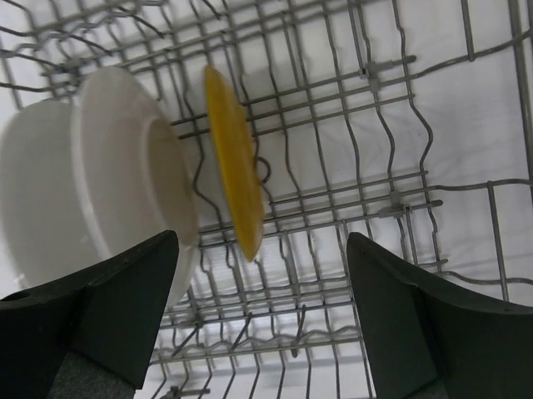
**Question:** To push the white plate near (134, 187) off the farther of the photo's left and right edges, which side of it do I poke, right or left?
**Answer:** Left.

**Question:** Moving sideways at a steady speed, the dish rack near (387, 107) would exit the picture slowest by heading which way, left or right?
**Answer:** Left.

